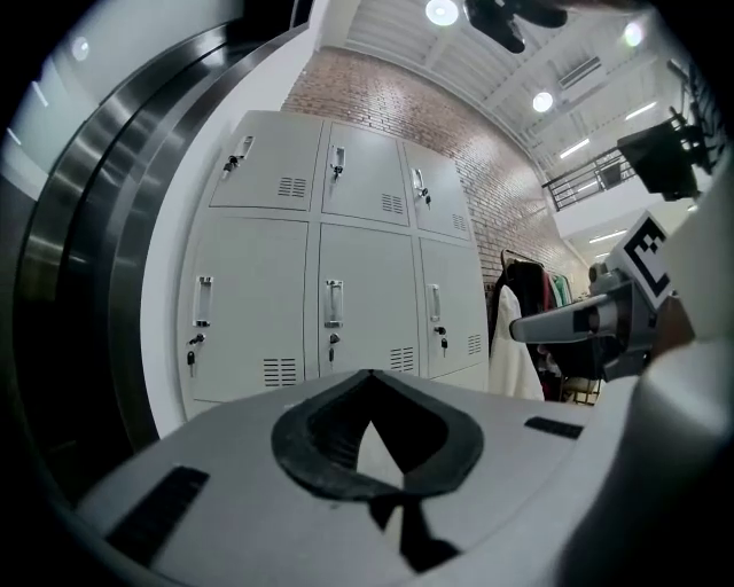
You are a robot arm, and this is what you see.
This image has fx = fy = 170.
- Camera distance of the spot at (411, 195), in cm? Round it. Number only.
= 52
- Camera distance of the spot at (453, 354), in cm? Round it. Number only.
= 48
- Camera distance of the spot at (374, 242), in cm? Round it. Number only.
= 44
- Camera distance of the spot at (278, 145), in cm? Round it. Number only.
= 38
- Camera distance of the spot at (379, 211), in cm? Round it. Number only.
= 46
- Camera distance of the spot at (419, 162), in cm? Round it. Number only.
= 57
